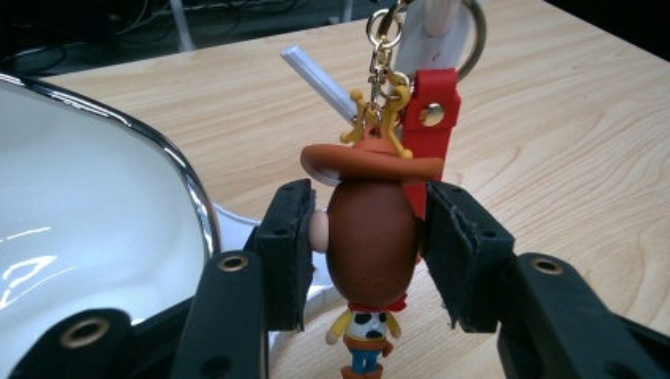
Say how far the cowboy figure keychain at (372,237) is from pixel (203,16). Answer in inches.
79.4
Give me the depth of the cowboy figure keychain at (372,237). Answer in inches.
3.3
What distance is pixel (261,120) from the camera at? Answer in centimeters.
26.8
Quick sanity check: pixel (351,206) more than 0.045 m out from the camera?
yep
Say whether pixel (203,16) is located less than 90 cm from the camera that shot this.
nope
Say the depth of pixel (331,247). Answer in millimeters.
87
